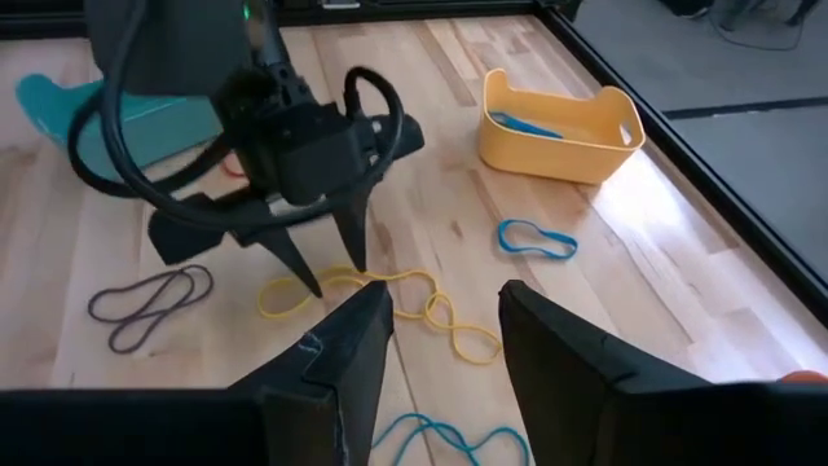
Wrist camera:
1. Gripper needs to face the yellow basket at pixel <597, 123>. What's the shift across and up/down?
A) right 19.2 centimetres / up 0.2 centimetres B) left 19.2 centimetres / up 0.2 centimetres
A)
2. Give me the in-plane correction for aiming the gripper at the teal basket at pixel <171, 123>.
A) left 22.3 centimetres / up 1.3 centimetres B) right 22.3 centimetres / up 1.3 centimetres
A)
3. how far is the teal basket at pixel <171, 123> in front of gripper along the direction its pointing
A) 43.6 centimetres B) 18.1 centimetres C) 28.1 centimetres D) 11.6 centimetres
C)
